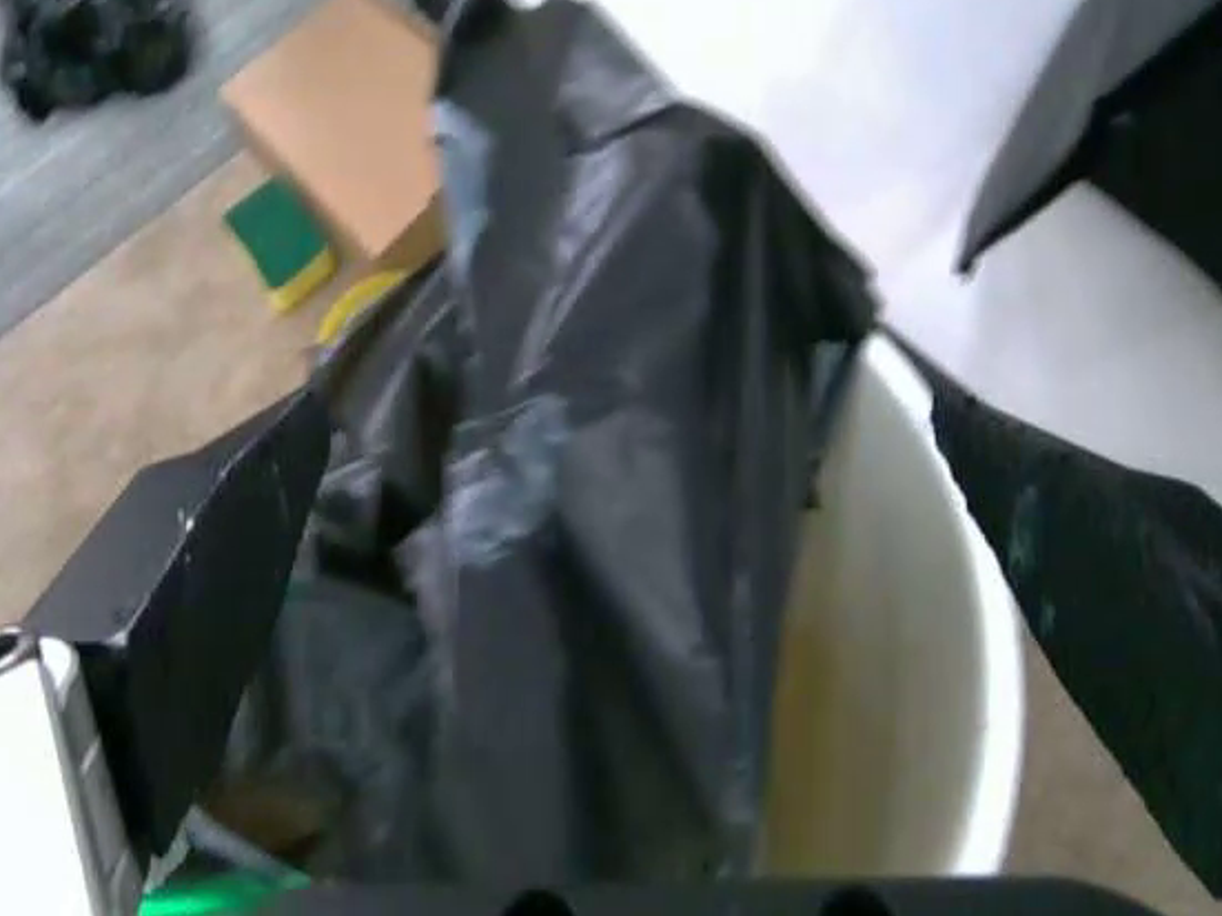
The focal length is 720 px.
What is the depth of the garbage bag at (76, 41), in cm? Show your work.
Real span ≈ 21.8 cm
Edge pixels: (4, 44), (192, 37)
Apparent span = √((192 - 4)² + (44 - 37)²) = 188 px
Depth = focal length · real span / apparent span = 720 · 21.8 / 188 = 83.5 cm
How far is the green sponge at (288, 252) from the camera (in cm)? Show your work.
Real span ≈ 11.5 cm
Edge pixels: (254, 191), (310, 292)
Apparent span = √((310 - 254)² + (292 - 191)²) = 115 px
Depth = focal length · real span / apparent span = 720 · 11.5 / 115 = 72.0 cm
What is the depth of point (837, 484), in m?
0.339
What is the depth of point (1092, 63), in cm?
30.5
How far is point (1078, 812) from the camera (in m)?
0.452
